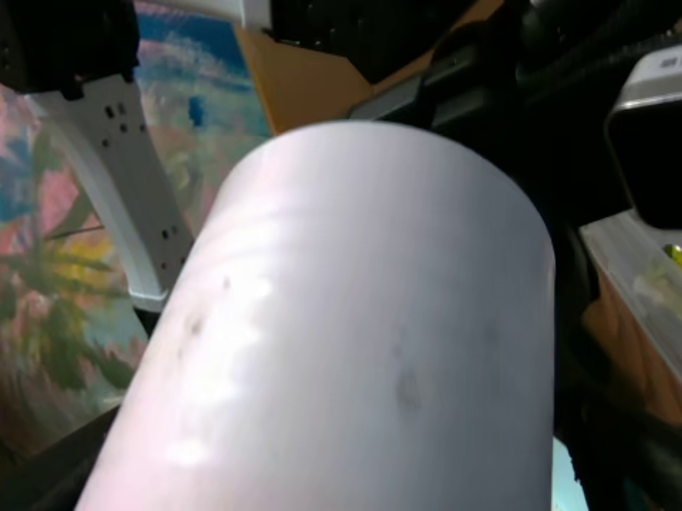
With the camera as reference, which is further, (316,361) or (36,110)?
(36,110)

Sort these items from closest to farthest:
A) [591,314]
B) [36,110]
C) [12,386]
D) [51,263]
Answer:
[36,110]
[591,314]
[51,263]
[12,386]

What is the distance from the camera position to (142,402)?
69 mm

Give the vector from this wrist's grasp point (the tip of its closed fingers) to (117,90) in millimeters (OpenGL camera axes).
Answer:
(-175, 161, -264)

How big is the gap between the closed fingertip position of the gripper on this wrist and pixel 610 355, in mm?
429

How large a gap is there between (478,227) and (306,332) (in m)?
0.034

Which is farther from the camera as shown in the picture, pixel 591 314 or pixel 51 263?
pixel 51 263

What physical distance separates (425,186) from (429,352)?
29mm

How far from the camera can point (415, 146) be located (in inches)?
3.18

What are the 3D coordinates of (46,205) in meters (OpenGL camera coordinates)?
(-0.775, 0.133, -1.249)

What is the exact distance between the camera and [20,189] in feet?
4.064

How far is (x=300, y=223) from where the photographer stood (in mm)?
74

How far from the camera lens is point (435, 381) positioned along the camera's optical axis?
2.41 inches

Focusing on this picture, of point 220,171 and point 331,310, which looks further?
point 220,171

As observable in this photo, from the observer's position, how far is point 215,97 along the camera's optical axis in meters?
1.000

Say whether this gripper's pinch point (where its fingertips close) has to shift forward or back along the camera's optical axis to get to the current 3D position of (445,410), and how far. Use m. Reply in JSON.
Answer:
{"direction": "back", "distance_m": 0.035}

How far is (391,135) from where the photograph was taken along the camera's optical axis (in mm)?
82

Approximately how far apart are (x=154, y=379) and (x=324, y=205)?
37mm

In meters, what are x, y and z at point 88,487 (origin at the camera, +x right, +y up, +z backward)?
(-0.035, -0.032, -0.065)

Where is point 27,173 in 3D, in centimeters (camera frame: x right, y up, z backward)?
(-80.1, 21.0, -121.5)

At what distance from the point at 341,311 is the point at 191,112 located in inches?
41.80

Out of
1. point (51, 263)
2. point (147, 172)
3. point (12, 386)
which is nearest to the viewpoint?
point (147, 172)

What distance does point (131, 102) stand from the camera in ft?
1.217

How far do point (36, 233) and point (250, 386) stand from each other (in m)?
1.483

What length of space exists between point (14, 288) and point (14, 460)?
769mm

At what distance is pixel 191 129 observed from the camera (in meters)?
1.039

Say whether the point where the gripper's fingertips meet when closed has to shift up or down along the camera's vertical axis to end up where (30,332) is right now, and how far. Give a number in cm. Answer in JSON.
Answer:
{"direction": "down", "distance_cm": 20.5}
